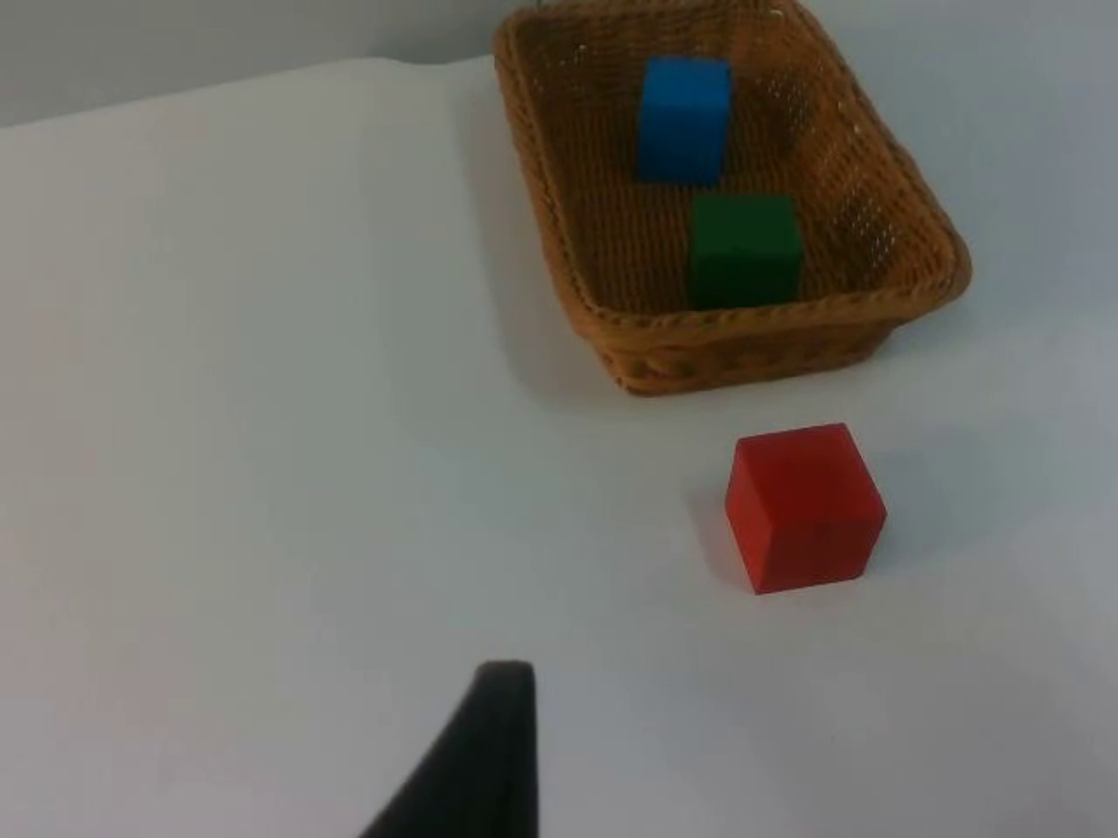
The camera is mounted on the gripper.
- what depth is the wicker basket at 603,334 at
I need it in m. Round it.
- 0.47 m
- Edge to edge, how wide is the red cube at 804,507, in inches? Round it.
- 3 in
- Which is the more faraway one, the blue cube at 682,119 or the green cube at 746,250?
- The blue cube
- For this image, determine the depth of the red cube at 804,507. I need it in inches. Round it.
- 17 in
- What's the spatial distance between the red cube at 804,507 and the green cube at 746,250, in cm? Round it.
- 14 cm
